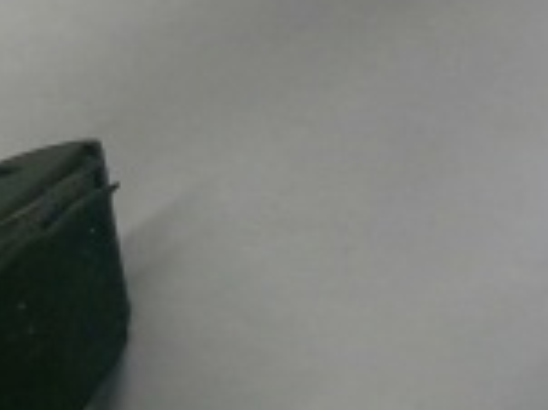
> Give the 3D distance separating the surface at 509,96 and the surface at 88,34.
A straight line from the surface at 509,96 to the surface at 88,34 would be 6.0 centimeters long.
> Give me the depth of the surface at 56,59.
From the viewpoint of this photo, the surface at 56,59 is 11.9 centimeters away.
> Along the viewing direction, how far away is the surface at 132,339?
From the look of it, the surface at 132,339 is 10.1 centimeters from the camera.
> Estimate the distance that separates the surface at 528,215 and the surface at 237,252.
The distance from the surface at 528,215 to the surface at 237,252 is 3.7 centimeters.
